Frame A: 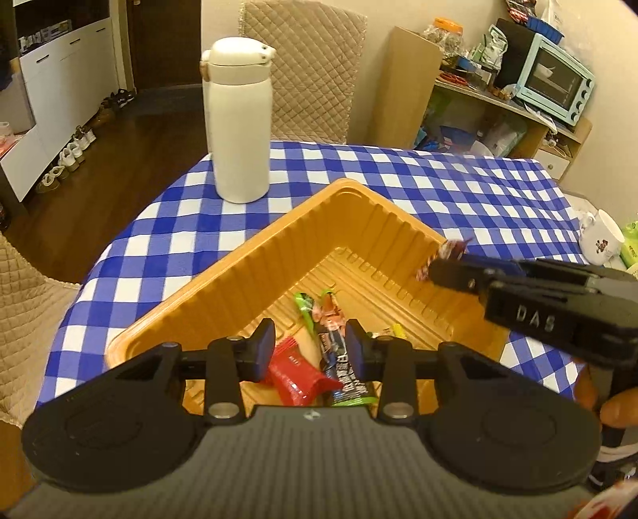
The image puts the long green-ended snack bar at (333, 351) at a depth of 22.2 centimeters.
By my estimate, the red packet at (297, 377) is 19.1 centimeters from the camera.
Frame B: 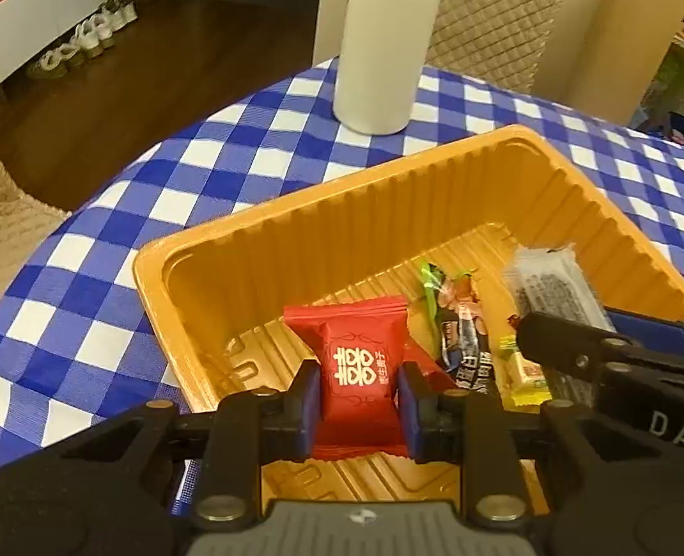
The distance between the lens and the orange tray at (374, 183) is 25.4 centimeters.
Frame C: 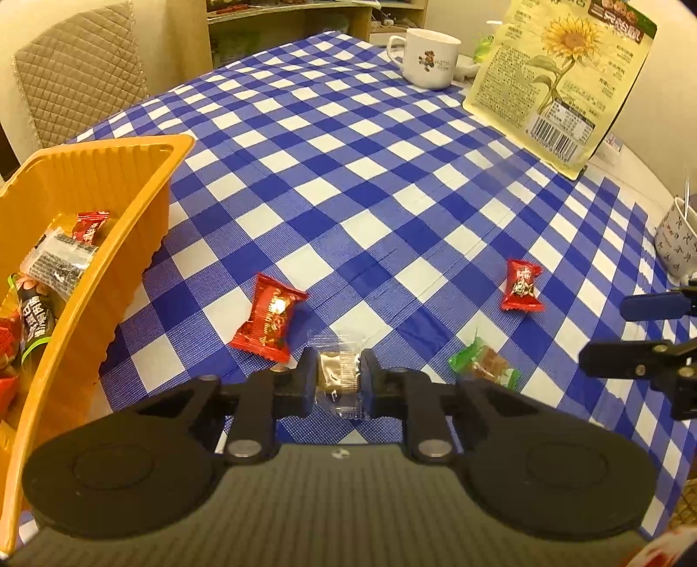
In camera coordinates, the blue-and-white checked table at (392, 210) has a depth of 24.5 centimeters.
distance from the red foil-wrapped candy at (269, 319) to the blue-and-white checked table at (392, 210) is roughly 13.1 centimeters
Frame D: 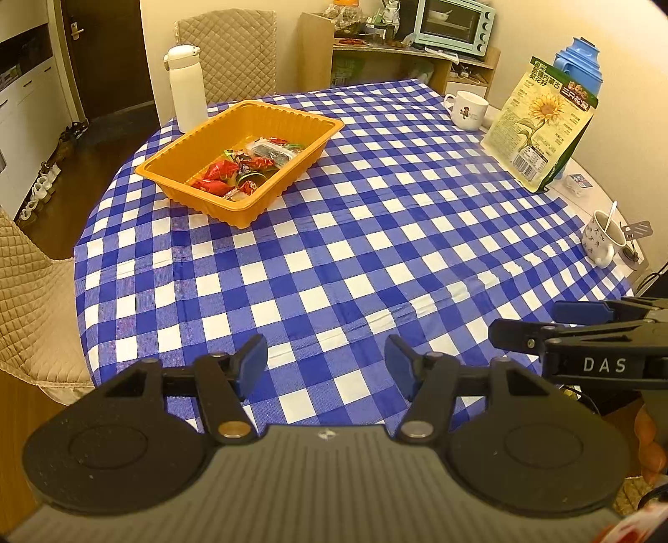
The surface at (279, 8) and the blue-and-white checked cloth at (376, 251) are 136.1 centimeters apart.
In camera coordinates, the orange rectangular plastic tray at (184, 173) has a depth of 44.7 centimeters.
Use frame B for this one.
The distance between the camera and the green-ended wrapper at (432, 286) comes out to 27.4 centimeters.
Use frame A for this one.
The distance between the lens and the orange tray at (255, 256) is 22.9 centimeters.
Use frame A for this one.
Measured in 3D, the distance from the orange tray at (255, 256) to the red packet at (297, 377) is 9.7 centimeters.
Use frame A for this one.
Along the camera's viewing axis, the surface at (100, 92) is 177.7 centimeters out.
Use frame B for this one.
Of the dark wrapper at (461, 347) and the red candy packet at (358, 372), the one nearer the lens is the red candy packet.
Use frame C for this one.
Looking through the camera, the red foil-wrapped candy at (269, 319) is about 16.9 centimeters away.
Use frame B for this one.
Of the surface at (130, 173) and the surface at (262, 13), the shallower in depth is the surface at (130, 173).
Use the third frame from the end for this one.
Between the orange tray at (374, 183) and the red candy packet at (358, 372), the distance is 13.3 centimeters.
